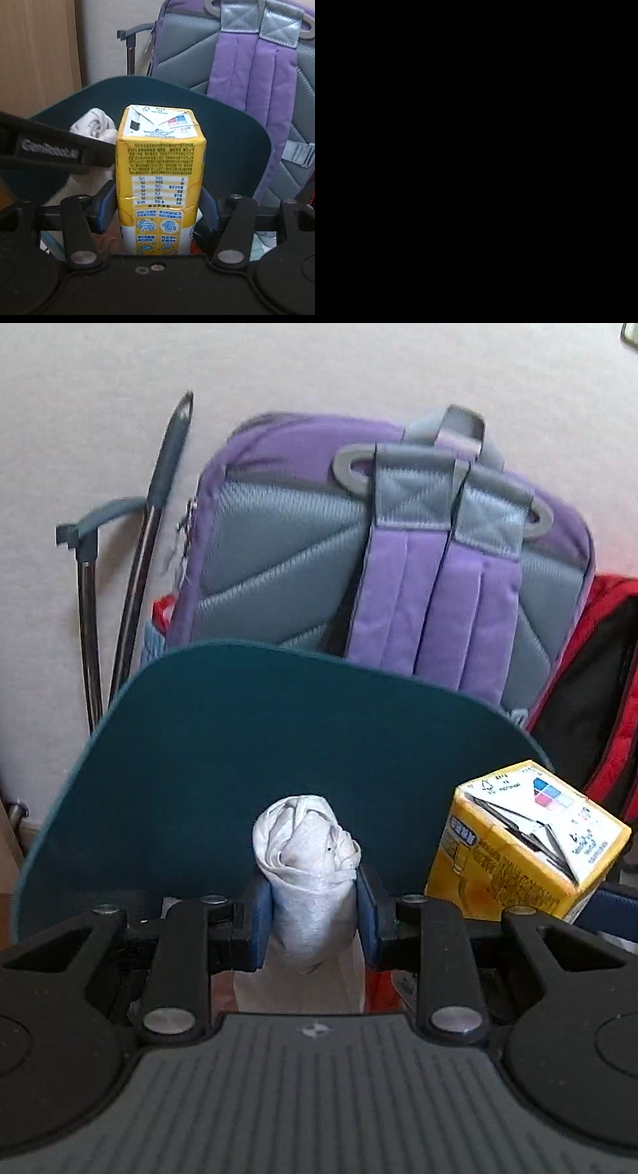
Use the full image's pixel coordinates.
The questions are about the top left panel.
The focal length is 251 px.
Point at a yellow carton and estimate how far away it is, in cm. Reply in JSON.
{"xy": [159, 167], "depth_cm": 10.0}
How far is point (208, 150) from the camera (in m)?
0.314
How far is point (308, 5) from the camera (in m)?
0.354
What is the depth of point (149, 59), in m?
0.584
